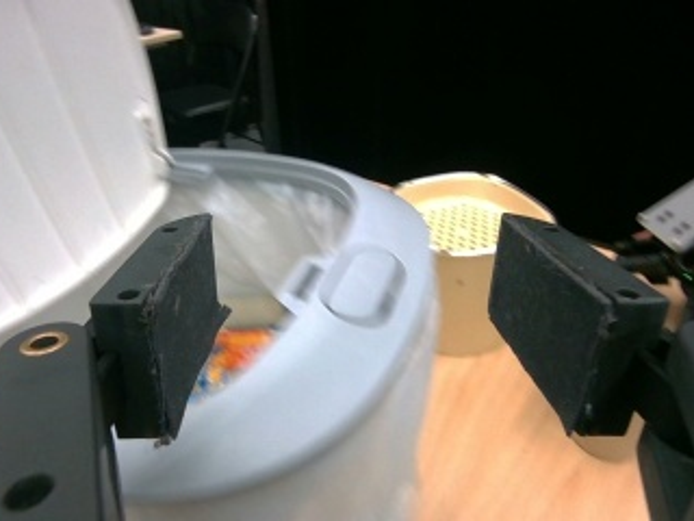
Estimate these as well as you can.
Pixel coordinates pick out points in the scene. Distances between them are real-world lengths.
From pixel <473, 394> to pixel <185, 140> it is 2241 millimeters.
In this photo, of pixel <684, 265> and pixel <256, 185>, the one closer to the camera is pixel <256, 185>.
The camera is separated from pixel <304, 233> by 259 millimeters.
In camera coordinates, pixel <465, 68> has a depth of 1175 millimeters.
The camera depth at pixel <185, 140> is 2334 millimeters.
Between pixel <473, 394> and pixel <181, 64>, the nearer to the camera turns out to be pixel <473, 394>.
